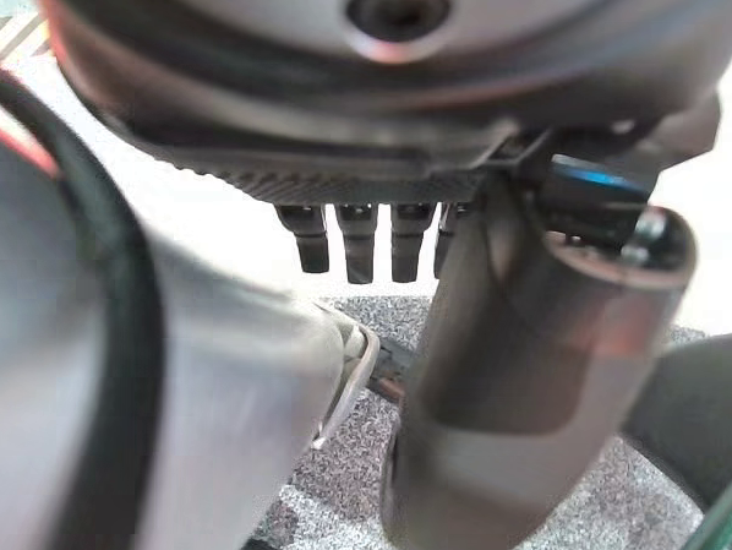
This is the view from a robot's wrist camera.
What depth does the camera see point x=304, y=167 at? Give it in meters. 0.067 meters or so.
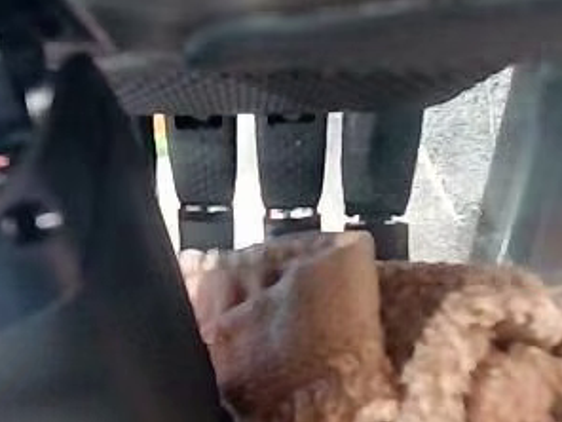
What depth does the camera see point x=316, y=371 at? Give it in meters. 0.092 meters or so.
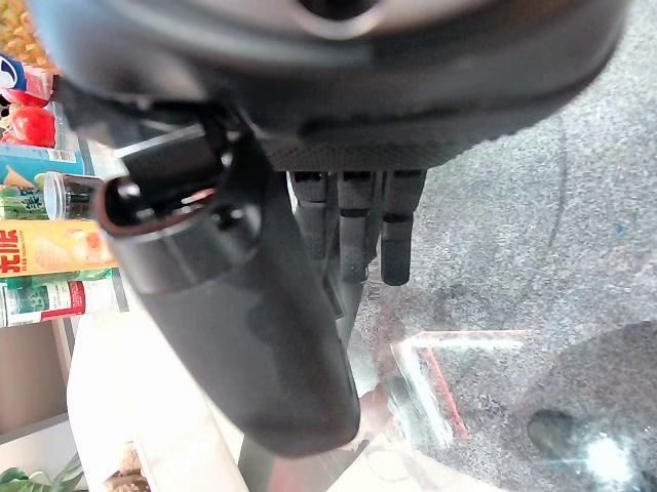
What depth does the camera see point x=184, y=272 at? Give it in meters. 0.064 meters or so.
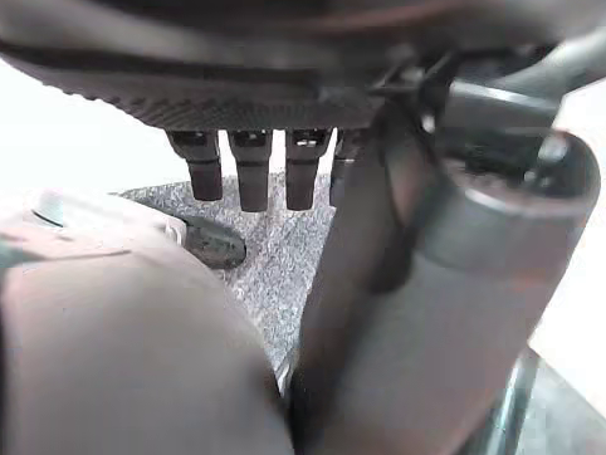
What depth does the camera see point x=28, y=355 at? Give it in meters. 0.067 meters or so.
